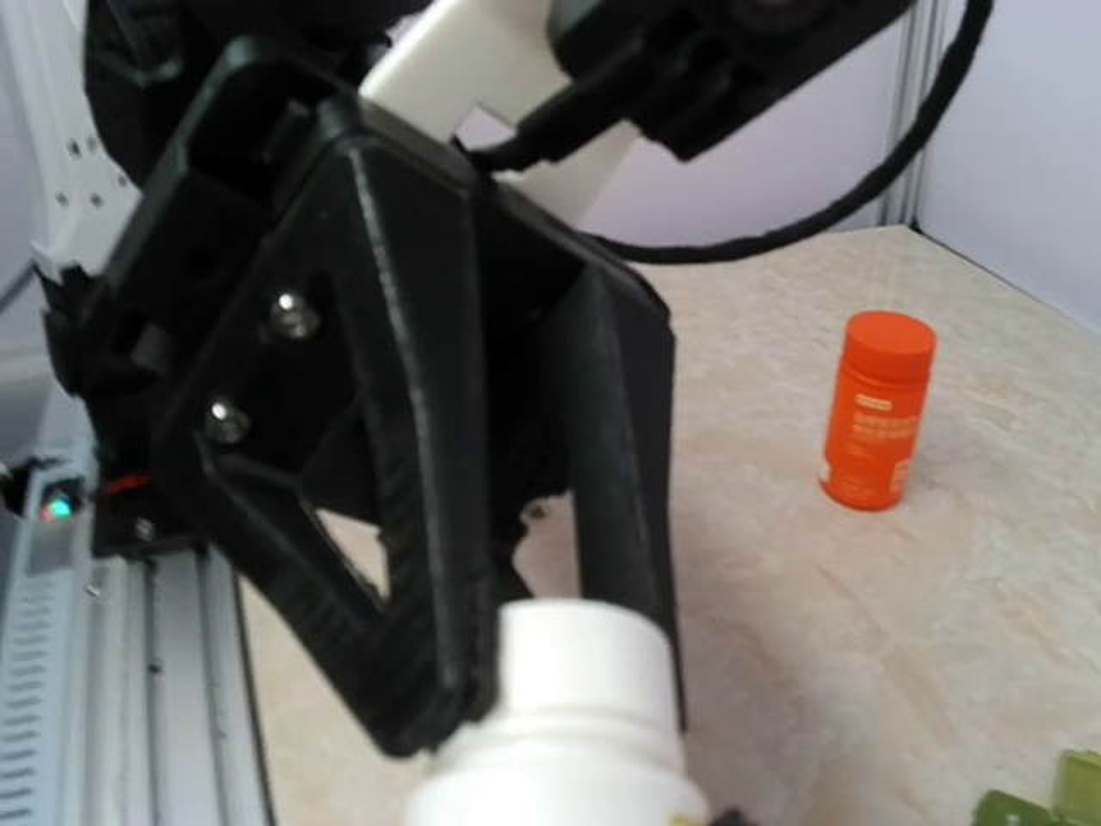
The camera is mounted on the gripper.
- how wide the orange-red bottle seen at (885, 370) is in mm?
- 49 mm
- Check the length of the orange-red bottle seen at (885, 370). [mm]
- 115 mm
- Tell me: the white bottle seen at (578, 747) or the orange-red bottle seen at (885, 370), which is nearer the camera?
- the white bottle
